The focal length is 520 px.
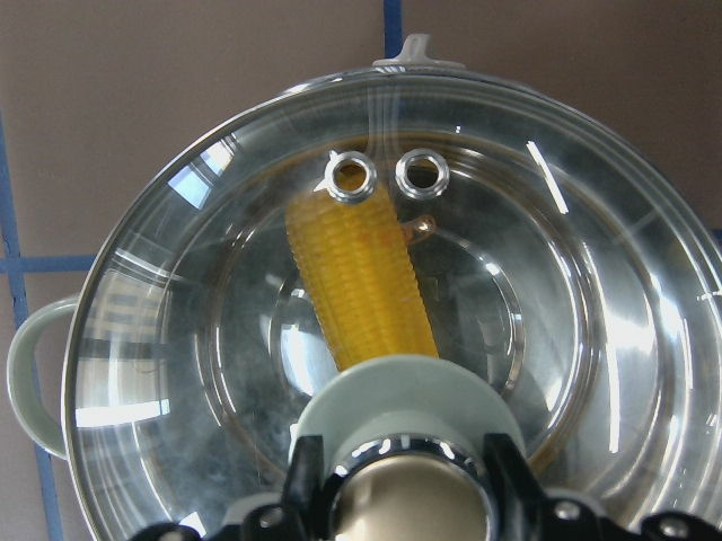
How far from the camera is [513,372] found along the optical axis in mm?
281

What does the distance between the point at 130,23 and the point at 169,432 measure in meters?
0.23

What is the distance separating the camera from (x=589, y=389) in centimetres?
25.9

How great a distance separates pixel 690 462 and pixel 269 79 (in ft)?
0.90

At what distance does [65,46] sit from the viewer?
30.0cm

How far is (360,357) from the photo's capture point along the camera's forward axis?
22.5cm

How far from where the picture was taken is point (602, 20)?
0.938ft

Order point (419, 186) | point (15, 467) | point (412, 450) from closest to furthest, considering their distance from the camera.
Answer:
point (412, 450), point (419, 186), point (15, 467)

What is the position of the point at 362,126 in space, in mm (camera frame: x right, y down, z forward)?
(-2, -50, 185)

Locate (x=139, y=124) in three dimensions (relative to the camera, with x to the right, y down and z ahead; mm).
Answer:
(-134, -84, 306)

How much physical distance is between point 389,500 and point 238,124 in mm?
124

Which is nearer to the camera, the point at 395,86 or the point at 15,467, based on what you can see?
the point at 395,86

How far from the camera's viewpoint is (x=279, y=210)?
0.22 metres

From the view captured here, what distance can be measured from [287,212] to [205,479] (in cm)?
12.2

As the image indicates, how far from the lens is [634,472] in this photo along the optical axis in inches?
8.16

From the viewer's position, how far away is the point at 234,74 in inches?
11.78

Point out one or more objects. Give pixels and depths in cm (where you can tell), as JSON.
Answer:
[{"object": "glass", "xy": [564, 282]}, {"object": "corn", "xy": [361, 282], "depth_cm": 21.8}]

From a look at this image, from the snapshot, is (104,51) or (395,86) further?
(104,51)
